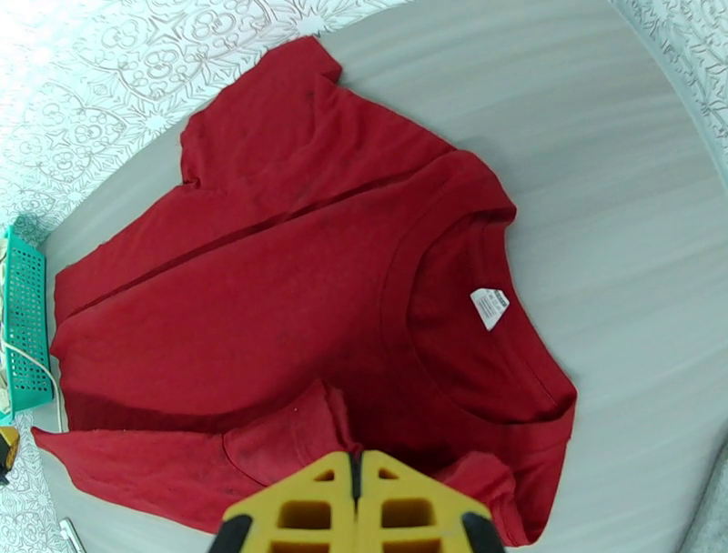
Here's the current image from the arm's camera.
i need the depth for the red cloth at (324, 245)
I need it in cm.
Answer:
28.8
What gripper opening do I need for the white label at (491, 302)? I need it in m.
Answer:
0.020
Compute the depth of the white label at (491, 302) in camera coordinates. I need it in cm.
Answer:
23.2
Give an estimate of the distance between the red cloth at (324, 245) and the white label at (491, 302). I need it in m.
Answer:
0.130
